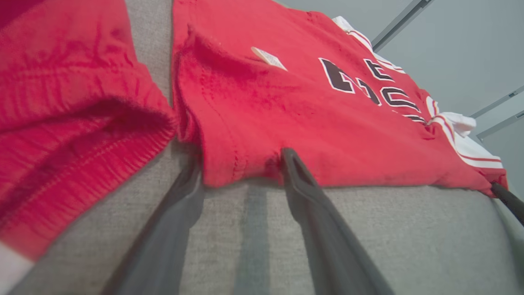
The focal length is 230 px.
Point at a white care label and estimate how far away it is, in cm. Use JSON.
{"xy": [268, 56], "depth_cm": 18.5}
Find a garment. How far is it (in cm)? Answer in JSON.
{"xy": [284, 83], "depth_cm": 15.3}
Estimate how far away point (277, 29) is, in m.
0.231
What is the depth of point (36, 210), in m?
0.064
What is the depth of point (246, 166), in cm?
10.8
